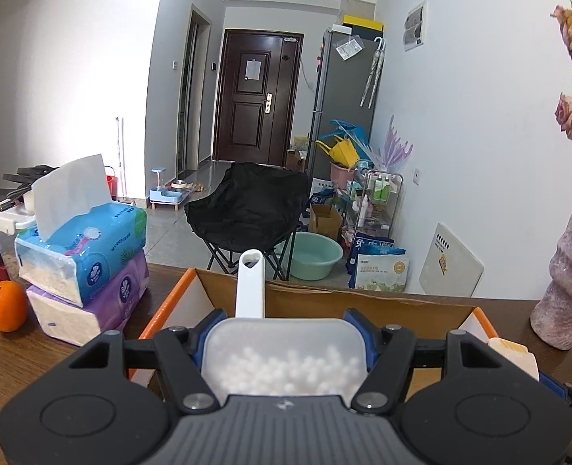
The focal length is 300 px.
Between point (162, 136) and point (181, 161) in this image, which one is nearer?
point (162, 136)

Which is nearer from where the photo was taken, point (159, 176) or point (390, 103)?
point (390, 103)

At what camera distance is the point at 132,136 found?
221.2 cm

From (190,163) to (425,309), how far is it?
3.728 meters

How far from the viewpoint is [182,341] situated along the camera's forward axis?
94mm

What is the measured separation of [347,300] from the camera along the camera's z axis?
0.296 m

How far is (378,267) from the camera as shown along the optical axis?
151.3 cm

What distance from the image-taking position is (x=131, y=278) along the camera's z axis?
0.307 meters

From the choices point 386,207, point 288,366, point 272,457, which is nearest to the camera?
point 272,457

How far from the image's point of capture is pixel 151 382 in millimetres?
186

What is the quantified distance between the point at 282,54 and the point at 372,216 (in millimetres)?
3229

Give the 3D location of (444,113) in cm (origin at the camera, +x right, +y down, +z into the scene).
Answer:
(80.9, -61.5, 127.6)

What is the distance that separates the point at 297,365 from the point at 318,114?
9.050ft

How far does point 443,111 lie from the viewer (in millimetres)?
1286

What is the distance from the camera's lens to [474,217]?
100.1 centimetres

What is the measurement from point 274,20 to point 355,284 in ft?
12.987

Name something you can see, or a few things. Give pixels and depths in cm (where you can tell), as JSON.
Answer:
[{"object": "orange", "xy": [5, 305]}, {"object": "black chair", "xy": [248, 211], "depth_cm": 155.3}, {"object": "translucent white scoop", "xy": [280, 358], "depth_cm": 9.2}, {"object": "adapter", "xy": [512, 354]}, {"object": "wooden table", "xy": [17, 358]}, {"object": "open cardboard box", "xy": [367, 303], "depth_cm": 29.5}]

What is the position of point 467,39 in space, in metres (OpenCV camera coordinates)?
(0.848, -0.914, 0.980)
